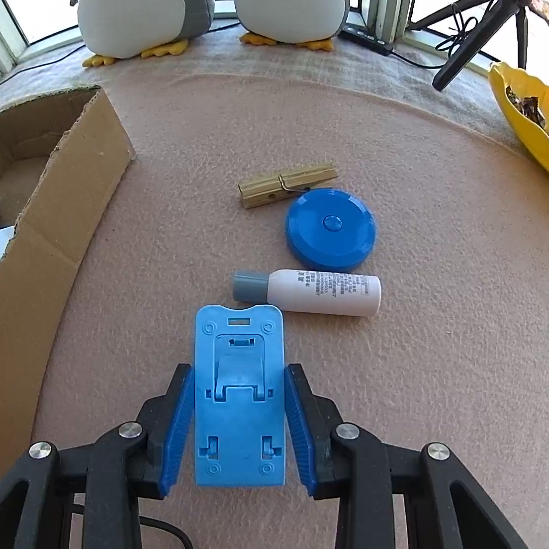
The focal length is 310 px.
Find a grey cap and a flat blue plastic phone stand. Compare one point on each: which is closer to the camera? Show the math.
Grey cap: pixel (251, 287), depth ~ 14.6 cm
Flat blue plastic phone stand: pixel (239, 371), depth ~ 11.9 cm
Comparison: 11.9 < 14.6
Closer: flat blue plastic phone stand
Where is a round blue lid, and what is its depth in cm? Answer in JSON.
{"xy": [330, 227], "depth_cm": 15.4}
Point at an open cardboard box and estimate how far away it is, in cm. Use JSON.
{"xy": [48, 256], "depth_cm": 14.0}
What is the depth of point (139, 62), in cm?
26.9
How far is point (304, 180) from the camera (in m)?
0.17
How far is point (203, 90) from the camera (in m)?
0.23
